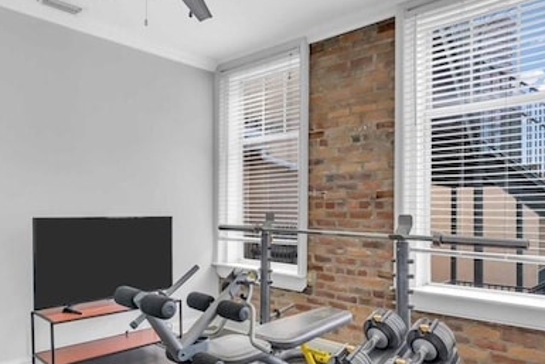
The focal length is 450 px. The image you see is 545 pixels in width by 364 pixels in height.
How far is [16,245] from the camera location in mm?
3212

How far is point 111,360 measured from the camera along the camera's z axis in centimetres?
349

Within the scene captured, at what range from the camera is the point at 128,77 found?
3.92 meters

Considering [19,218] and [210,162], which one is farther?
[210,162]

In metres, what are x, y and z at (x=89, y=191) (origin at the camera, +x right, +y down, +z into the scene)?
(-1.48, 0.09, 3.63)

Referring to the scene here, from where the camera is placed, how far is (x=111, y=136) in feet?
12.4

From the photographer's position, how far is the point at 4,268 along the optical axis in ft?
10.4

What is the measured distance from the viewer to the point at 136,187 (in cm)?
393

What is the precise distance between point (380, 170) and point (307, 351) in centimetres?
141

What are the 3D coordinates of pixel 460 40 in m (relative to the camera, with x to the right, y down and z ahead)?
(1.24, -0.92, 2.99)

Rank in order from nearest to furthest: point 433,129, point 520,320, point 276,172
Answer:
point 520,320, point 433,129, point 276,172

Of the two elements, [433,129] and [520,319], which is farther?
[433,129]

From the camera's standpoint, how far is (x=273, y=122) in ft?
13.7

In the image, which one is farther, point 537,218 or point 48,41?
point 48,41

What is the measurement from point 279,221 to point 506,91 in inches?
83.4

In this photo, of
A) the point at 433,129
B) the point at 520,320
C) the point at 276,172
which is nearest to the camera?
the point at 520,320

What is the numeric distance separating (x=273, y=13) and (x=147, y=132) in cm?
150

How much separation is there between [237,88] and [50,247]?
2.30 m

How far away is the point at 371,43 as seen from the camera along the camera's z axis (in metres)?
3.45

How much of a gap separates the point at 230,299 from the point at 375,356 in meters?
0.68

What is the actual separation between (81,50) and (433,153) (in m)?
2.81

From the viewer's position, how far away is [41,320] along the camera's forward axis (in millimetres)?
3299

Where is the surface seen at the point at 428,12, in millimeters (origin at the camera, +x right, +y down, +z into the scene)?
(1054, -1140, 3096)
